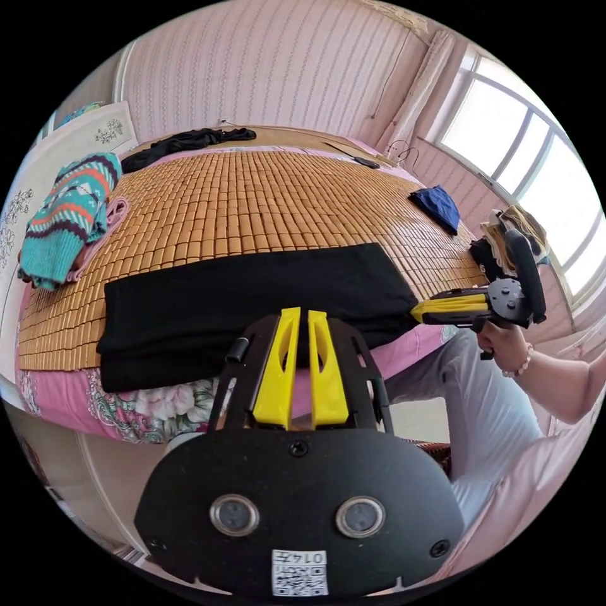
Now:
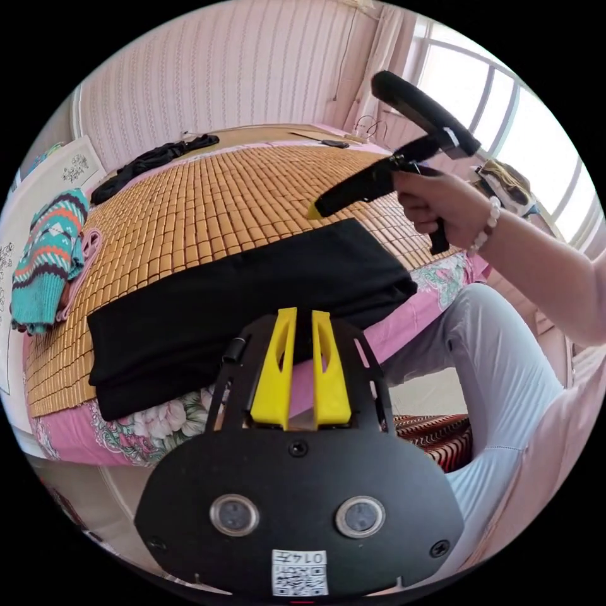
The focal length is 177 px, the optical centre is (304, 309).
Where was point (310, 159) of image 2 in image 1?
[342, 174]
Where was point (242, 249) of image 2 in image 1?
[271, 252]
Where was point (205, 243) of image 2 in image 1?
[236, 239]
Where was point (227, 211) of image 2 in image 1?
[259, 212]
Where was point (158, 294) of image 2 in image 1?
[185, 279]
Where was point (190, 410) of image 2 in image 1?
[200, 397]
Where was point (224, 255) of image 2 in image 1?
[253, 254]
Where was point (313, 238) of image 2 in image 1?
[338, 254]
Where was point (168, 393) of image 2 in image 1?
[180, 376]
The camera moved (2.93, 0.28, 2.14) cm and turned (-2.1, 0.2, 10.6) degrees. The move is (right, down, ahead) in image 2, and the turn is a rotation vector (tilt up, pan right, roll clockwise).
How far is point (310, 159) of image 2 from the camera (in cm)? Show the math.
Same point in image 1: (342, 174)
Lens distortion: too large to triangulate
Depth by eye: about 61.5 cm
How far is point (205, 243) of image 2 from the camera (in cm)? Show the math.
Same point in image 1: (236, 239)
Lens distortion: too large to triangulate
Depth by eye: about 30.8 cm
